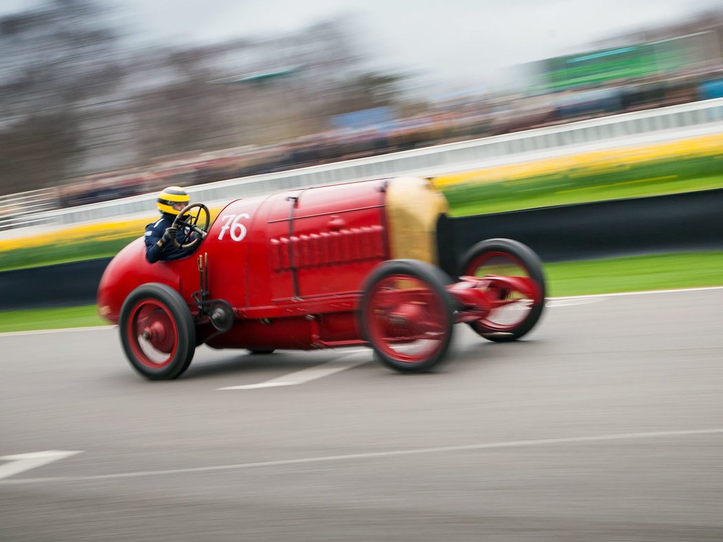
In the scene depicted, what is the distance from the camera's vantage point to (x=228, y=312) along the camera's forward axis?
13.9m

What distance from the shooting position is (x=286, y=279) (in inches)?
532

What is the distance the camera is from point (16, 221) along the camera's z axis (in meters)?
55.8

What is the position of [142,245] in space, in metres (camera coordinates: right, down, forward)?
(-1.90, -0.22, 15.09)

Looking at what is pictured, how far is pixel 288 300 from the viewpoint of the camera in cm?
1348

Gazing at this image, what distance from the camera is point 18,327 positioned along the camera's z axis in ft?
90.9

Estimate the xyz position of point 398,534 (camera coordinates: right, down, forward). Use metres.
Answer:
(0.13, 0.97, 6.34)

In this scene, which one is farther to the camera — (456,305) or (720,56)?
(720,56)

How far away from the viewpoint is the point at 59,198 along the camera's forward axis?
57.1 metres

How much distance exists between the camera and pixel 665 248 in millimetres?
22953

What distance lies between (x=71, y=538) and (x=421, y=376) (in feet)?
16.9

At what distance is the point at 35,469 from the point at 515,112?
113 ft

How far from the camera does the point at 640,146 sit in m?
33.5

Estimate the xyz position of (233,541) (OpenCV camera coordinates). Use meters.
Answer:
(-0.49, 1.02, 6.56)

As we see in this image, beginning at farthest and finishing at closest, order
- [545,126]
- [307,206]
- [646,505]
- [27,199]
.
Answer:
[27,199] > [545,126] > [307,206] > [646,505]

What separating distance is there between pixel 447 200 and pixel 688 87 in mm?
6470

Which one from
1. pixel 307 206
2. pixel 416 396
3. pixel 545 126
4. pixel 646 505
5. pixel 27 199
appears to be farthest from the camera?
pixel 27 199

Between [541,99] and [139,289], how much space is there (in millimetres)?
30768

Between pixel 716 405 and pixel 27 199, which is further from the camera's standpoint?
pixel 27 199

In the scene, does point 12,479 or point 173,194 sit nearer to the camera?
point 12,479

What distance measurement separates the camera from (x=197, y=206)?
48.3 feet

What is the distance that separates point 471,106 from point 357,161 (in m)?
3.78

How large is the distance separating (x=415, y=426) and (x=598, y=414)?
1.00 m
